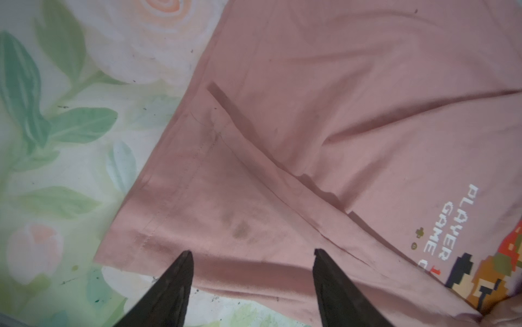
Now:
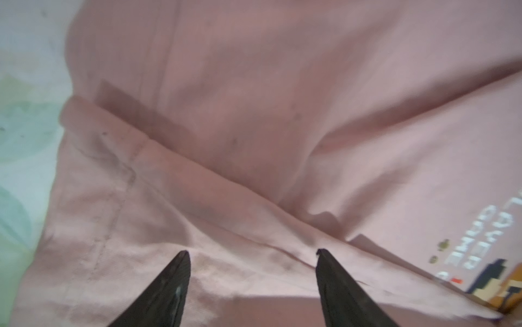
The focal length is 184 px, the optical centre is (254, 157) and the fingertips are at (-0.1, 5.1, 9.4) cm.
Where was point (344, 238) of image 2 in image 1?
[345, 210]
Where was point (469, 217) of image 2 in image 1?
[435, 209]
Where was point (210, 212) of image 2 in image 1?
[262, 173]
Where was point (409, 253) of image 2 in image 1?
[394, 238]
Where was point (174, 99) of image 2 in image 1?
[246, 99]
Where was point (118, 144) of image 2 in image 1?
[219, 116]
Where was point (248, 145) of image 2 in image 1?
[284, 133]
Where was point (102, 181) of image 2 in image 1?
[194, 144]
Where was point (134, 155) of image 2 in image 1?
[225, 126]
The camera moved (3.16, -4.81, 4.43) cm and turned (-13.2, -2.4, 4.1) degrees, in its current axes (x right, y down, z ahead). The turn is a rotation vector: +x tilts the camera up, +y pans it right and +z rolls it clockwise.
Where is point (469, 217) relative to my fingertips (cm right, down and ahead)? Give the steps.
Match in image 1: (435, 209)
Lens distortion: small
With the camera's turn undone = (435, 209) rotated by (13.2, 2.4, -4.1) degrees = (447, 153)
Disparity in y = 153 - 217 = -64 px
Pixels from centre = 153 - 157 = -4 px
Depth = (focal length * move down - pixels from centre * move ahead) / disparity = (184 * (-4.81) - (-4) * 4.43) / (-64) = (-885.04 - (-17.72)) / (-64) = -867.32 / (-64) = 13.6 cm
Right of the camera ~ 15.9 cm
Down from the camera ~ 4.1 cm
From the fingertips = (right, down, depth) - fingertips = (15.9, 4.1, 13.6) - (-0.1, 5.1, 9.4) = (16.0, -1.0, 4.2) cm
Is that point where the fingertips would close? no
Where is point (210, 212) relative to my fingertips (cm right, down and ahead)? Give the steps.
Match in image 1: (262, 173)
Lens distortion: small
With the camera's turn undone = (262, 173) rotated by (13.2, 2.4, -4.1) degrees = (269, 129)
Disparity in y = 129 - 212 = -83 px
Pixels from centre = 129 - 157 = -28 px
Depth = (focal length * move down - pixels from centre * move ahead) / disparity = (184 * (-4.81) - (-28) * 4.43) / (-83) = (-885.04 - (-124.04)) / (-83) = -761 / (-83) = 9.2 cm
Right of the camera = (x - centre x) * depth / focal length = (210 - 254) * 9.2 / 184 = -2.2 cm
Down from the camera = (y - centre y) * depth / focal length = (212 - 157) * 9.2 / 184 = 2.7 cm
From the fingertips = (right, down, depth) - fingertips = (-2.2, 2.7, 9.2) - (-0.1, 5.1, 9.4) = (-2.1, -2.4, -0.2) cm
Is that point where the fingertips would close? no
